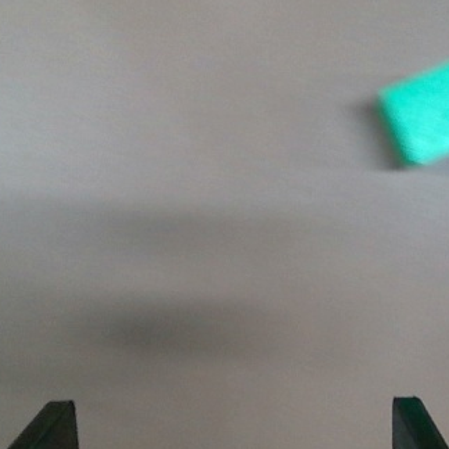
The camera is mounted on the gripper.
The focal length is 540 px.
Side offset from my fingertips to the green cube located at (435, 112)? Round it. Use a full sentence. The TCP must translate sideways to align with the green cube located at (435, 112), by 11 centimetres right.
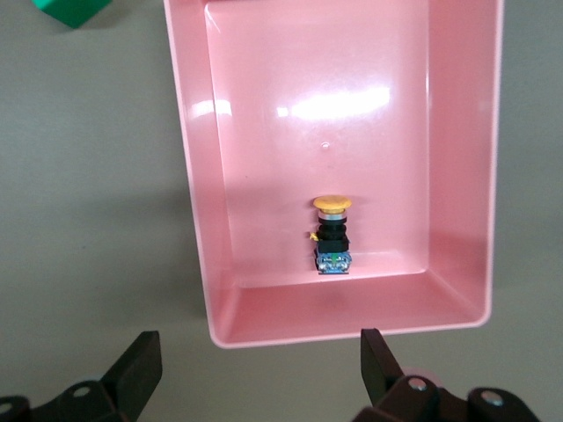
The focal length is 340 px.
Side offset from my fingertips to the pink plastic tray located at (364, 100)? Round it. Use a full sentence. The TCP must translate sideways to align with the pink plastic tray located at (364, 100), by 10 centimetres right.
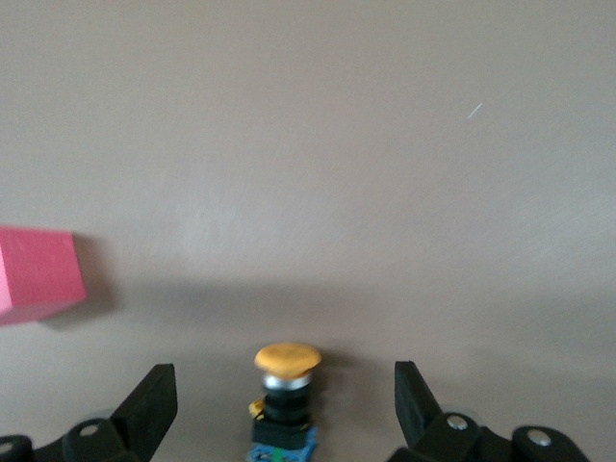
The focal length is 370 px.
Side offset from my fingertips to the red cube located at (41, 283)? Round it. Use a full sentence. The TCP must translate sideways to align with the red cube located at (41, 283), by 18 centimetres left.
